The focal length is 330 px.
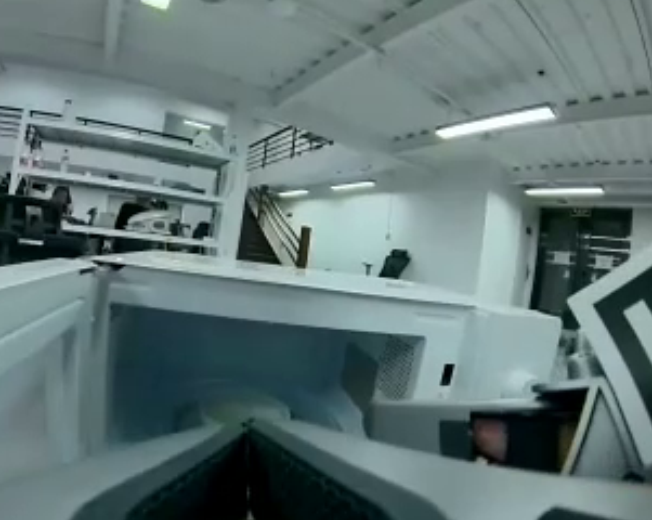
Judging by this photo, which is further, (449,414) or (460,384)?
(460,384)

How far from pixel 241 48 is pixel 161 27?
78.3 cm

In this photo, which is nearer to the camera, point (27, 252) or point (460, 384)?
point (460, 384)

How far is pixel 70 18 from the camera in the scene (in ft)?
6.248

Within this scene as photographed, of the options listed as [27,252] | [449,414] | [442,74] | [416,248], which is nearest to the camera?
[449,414]

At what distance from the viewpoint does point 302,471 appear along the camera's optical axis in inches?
3.10

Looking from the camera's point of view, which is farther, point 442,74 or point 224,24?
point 442,74

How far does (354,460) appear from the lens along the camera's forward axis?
0.076 meters

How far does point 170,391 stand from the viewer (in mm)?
423

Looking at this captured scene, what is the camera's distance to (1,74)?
10.617ft

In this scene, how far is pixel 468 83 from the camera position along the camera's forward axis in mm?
3140

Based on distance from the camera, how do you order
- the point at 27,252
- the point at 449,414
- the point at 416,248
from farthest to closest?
the point at 416,248 → the point at 27,252 → the point at 449,414

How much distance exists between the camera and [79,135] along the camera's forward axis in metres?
2.198

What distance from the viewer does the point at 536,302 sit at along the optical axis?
6.222 meters

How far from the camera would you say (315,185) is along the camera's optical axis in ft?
18.698

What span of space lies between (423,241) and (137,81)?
15.922 ft

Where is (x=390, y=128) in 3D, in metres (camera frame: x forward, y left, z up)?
(4.556, -0.965, 1.844)

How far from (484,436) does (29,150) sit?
322.0 cm

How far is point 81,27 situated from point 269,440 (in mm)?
3653

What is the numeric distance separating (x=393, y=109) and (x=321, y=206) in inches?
90.78

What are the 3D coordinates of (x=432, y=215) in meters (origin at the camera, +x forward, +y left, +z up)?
(5.563, -1.798, 0.739)

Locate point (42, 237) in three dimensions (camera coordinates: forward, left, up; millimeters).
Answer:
(843, 953, 83)

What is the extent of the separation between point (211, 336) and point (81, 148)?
305.8cm
